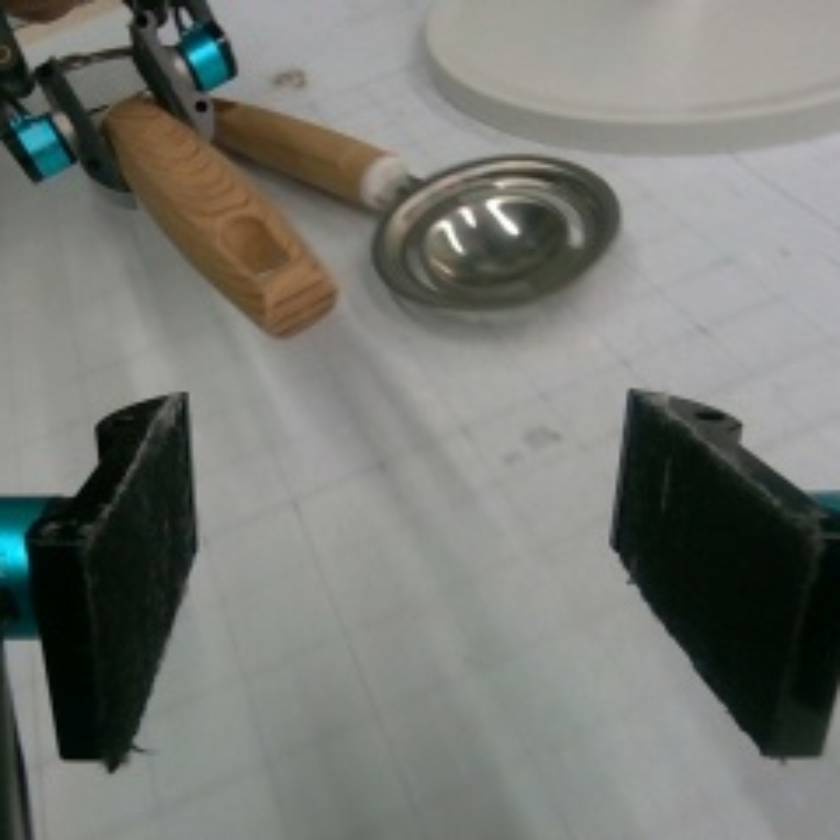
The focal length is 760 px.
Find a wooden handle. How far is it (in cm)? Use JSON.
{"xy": [218, 218], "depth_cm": 17.3}
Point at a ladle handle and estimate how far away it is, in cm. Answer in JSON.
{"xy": [295, 148], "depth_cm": 27.5}
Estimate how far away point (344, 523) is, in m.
0.18
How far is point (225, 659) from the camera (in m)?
0.17
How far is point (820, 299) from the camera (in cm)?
19.9
